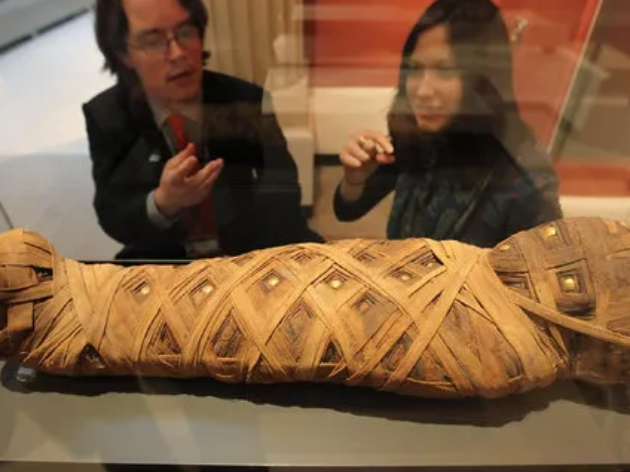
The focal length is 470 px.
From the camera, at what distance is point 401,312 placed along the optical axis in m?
0.55

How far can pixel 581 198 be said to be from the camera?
115 centimetres

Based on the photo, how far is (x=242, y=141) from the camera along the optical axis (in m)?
0.95

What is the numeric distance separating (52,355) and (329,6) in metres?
0.79

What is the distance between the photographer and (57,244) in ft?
3.67

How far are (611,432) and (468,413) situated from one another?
7.0 inches

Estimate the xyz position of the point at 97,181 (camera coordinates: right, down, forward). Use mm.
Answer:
(-436, -109, 946)

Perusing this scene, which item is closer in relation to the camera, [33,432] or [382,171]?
[33,432]

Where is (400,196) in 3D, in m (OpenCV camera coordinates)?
(0.17, -0.08, 0.95)

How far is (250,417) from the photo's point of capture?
0.62 meters

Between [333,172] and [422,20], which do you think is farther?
[333,172]

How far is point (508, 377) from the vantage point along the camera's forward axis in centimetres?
54

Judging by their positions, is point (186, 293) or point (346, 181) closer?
point (186, 293)

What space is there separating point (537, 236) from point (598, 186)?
29.8 inches

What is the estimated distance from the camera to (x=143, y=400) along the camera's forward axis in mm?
631

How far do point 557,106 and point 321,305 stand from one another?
3.07 ft

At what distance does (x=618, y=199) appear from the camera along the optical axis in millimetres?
1172

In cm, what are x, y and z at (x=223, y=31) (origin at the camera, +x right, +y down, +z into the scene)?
(-17, -37, 86)

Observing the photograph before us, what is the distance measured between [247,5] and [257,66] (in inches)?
4.7

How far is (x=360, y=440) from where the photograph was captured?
594mm

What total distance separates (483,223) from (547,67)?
0.52 meters

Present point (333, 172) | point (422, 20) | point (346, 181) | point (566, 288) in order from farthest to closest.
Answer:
point (333, 172) → point (346, 181) → point (422, 20) → point (566, 288)

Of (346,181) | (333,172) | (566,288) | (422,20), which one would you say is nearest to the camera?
(566,288)
